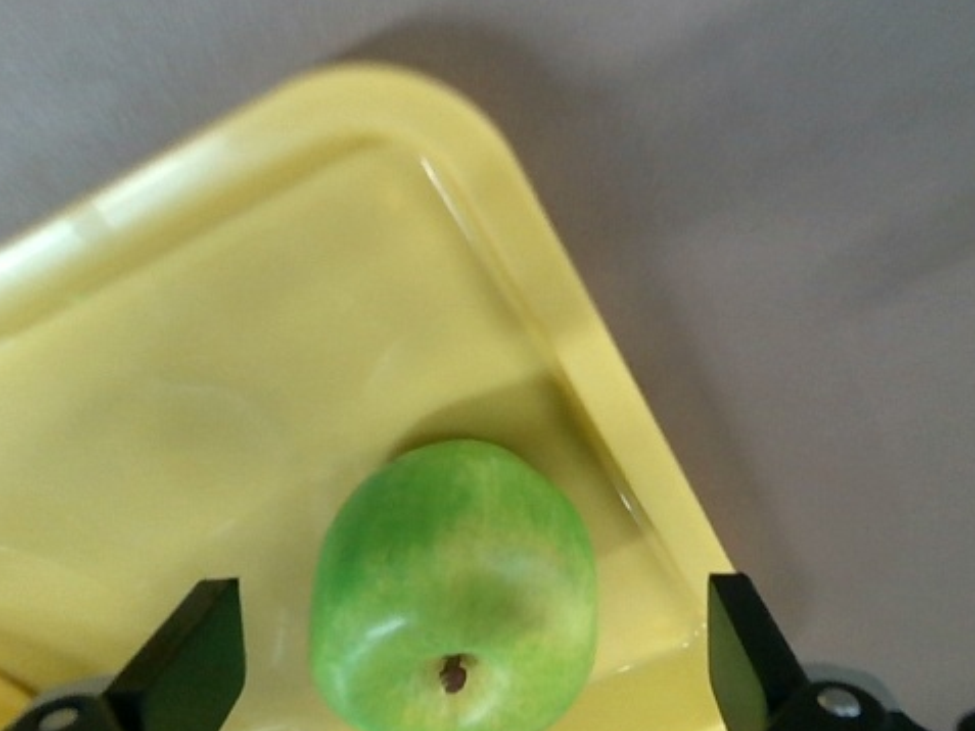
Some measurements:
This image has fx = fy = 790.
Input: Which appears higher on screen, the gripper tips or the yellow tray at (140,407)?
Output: the yellow tray at (140,407)
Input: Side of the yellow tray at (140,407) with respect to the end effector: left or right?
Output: left
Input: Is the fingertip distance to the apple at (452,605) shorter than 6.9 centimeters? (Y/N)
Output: Y
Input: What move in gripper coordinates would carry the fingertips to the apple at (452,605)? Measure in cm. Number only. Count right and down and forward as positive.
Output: -0.8, 2.3, 3.8
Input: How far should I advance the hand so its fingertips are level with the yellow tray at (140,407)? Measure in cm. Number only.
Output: 8.3
